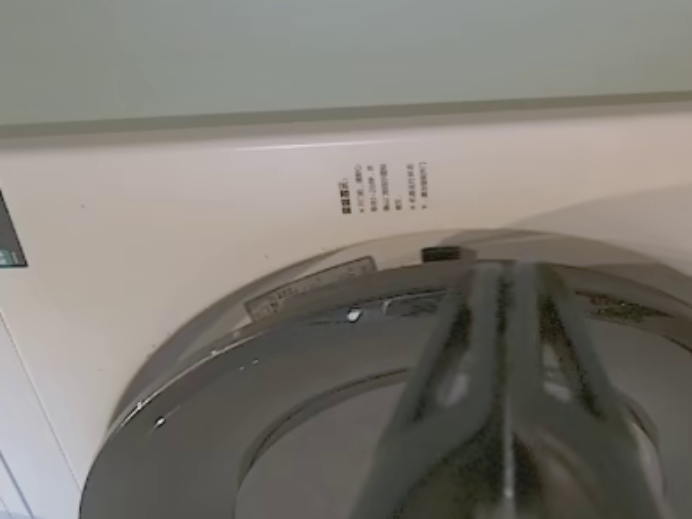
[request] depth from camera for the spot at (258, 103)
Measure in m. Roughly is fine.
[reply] Approximately 0.40 metres.
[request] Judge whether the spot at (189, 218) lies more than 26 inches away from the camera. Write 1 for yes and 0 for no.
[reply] 0
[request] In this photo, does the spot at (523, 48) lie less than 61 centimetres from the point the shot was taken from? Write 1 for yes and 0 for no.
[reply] 1
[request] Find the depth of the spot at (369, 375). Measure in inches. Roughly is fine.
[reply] Approximately 19 inches.
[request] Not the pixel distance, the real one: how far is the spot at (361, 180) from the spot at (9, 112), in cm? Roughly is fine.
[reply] Approximately 16 centimetres.
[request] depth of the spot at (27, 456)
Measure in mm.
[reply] Approximately 560 millimetres.
